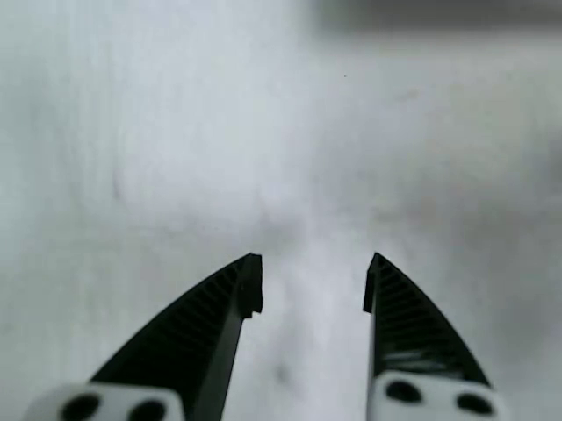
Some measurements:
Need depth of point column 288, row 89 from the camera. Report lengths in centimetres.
17.1 centimetres from the camera.
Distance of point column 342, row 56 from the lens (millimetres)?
171 millimetres, roughly.
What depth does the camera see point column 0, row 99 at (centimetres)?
It's 18.0 centimetres away.
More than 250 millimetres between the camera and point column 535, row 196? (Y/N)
N
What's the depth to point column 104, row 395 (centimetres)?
Estimated at 7.4 centimetres.
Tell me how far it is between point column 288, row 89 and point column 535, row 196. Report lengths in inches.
About 4.3 inches.
